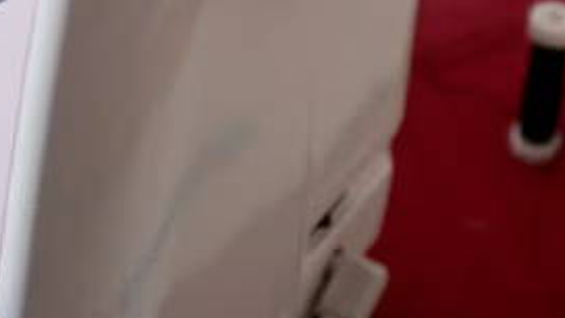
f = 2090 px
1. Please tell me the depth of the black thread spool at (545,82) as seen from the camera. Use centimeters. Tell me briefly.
Roughly 63.2 centimetres.
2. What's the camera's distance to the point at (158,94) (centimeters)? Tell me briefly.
41.3 centimetres, roughly.
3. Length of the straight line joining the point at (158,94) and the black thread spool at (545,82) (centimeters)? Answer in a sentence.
It comes to 24.7 centimetres.
